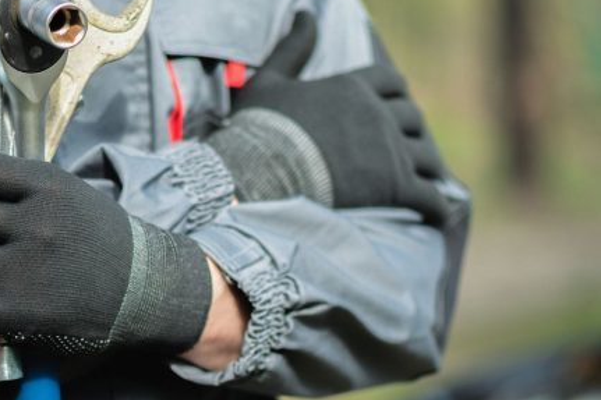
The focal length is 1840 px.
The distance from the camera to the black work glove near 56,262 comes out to 90 cm.
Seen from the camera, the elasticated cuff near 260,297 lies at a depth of 97 cm.
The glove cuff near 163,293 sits 94 cm from the camera.
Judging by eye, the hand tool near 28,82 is 91 cm from the camera.
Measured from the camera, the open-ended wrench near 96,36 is 95 cm away.
